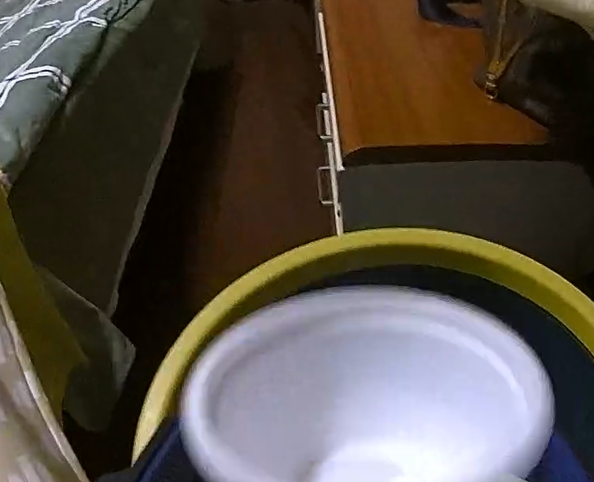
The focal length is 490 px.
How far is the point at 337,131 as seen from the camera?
54.9cm

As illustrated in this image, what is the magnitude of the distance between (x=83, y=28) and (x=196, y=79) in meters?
1.066

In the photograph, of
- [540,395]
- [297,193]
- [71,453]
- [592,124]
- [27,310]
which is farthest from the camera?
[297,193]

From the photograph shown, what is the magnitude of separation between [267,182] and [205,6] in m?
0.786

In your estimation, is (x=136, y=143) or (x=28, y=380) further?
(x=136, y=143)

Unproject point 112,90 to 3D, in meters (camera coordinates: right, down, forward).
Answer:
(-0.390, -0.322, 0.935)

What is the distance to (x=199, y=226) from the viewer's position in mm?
1350

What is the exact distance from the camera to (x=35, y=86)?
2.391 ft

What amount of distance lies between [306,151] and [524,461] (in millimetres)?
1477

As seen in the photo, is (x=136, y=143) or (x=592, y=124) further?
(x=136, y=143)

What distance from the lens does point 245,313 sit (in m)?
0.231

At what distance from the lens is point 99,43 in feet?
3.024

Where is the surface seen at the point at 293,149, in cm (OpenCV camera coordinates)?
(-1.4, -29.8, 155.1)

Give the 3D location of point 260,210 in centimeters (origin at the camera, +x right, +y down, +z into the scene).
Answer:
(-10.5, -8.7, 136.8)

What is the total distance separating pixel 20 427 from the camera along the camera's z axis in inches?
6.18

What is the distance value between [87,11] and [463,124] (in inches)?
37.21

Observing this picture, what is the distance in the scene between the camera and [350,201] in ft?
1.806

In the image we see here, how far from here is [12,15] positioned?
120.1cm

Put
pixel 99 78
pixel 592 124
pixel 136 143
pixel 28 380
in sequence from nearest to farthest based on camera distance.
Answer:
1. pixel 28 380
2. pixel 592 124
3. pixel 99 78
4. pixel 136 143

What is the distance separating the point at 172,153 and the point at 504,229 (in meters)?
1.270

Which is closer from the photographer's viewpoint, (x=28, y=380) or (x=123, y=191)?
(x=28, y=380)

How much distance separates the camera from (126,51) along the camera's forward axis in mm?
1009

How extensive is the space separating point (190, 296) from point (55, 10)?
860 millimetres
